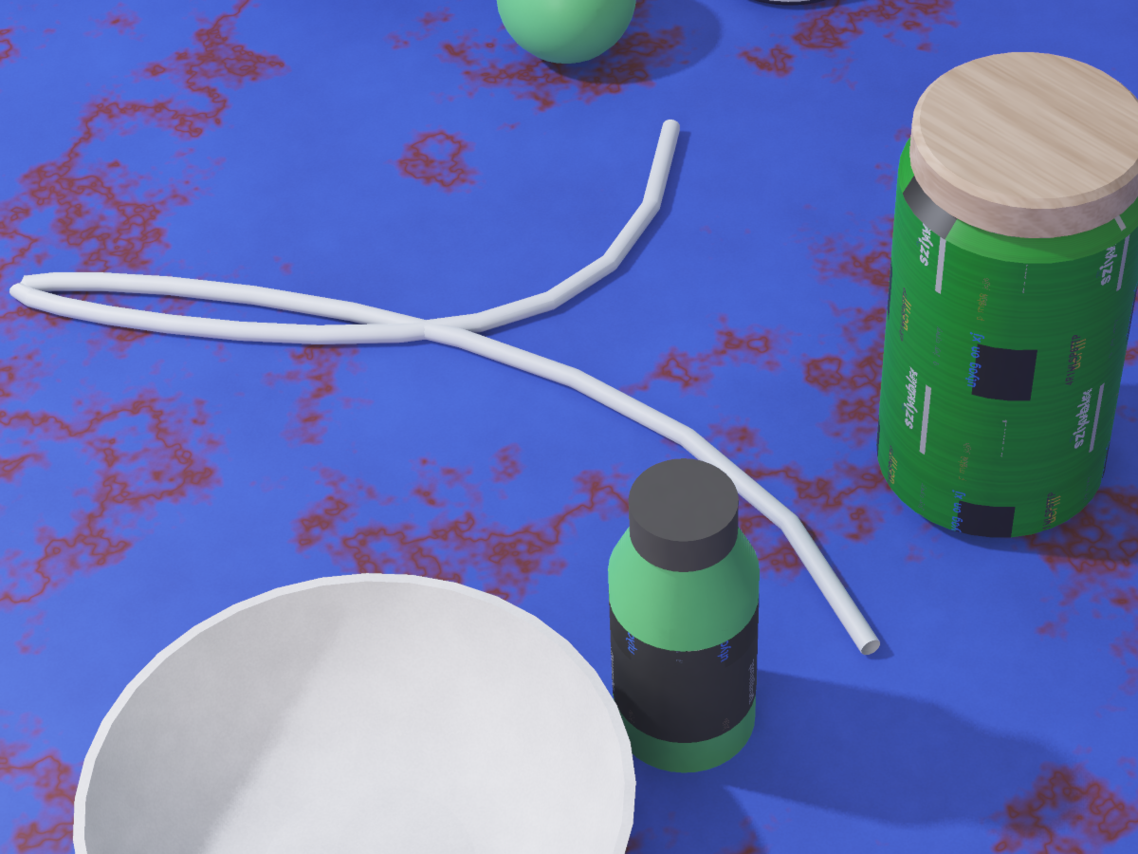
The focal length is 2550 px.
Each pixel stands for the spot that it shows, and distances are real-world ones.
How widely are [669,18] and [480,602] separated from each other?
0.335 m

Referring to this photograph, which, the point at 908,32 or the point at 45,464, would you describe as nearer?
the point at 45,464

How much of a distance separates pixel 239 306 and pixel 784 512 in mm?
213

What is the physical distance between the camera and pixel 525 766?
29.08 inches

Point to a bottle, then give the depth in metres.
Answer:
(684, 619), 0.701 metres

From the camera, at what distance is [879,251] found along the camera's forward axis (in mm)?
900

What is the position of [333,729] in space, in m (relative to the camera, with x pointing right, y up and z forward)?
(-0.070, -0.090, 0.755)

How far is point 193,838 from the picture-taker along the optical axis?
0.729 meters

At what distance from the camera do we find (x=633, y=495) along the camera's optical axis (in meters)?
0.696

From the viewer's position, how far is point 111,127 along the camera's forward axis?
37.82 inches

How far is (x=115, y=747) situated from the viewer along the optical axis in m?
0.716

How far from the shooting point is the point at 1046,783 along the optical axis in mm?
745

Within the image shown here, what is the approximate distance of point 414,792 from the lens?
74.6cm

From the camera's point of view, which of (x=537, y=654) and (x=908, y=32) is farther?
(x=908, y=32)

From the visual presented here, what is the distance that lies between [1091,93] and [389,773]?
0.284 metres

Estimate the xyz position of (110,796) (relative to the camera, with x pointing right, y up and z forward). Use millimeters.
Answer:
(-128, -103, 711)

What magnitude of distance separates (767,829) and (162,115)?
0.389 metres

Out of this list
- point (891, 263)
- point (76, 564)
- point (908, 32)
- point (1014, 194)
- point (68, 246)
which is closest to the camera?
point (1014, 194)
